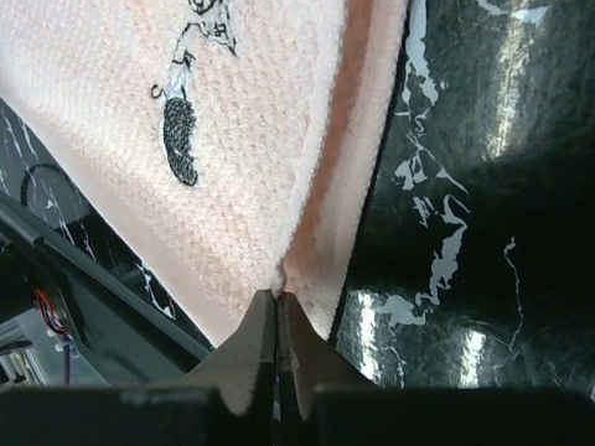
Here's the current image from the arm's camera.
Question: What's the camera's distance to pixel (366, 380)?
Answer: about 3 inches

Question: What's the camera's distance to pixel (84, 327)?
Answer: about 16 inches

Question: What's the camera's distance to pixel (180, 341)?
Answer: about 11 inches

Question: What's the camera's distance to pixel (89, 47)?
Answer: about 7 inches

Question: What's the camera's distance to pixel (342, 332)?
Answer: about 6 inches

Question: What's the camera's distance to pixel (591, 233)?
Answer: about 4 inches

